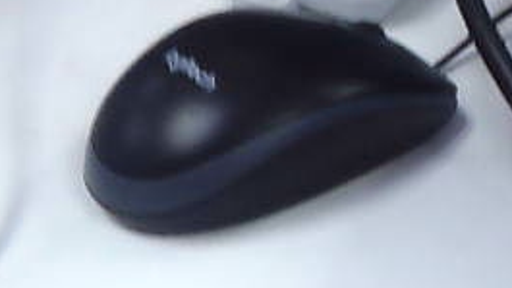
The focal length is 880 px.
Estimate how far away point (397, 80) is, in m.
0.236
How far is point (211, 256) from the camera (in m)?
0.214
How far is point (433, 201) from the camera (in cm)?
23.3
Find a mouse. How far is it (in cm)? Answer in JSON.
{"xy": [252, 113], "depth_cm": 21.2}
